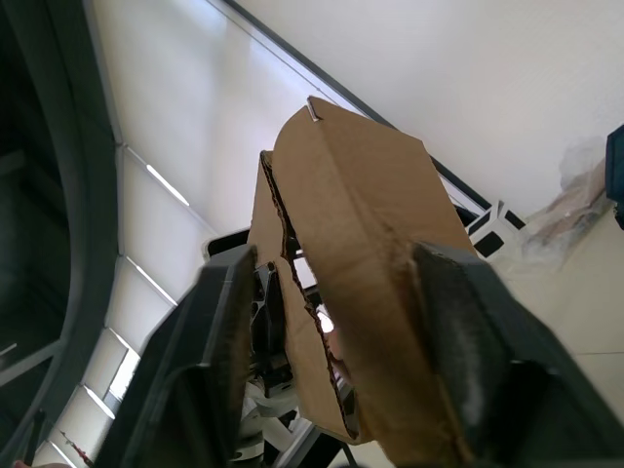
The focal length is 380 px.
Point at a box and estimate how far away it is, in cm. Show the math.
Position in the image: (352, 185)
Edge pixels: (356, 442), (364, 118)
Span in the image = √((364 - 356)² + (442 - 118)²) = 324 px
Real span ≈ 9.2 cm
Depth = focal length · real span / span in the image = 380 · 9.2 / 324 = 10.8 cm
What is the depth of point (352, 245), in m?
0.094
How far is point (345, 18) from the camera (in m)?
0.952
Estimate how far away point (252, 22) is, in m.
1.125
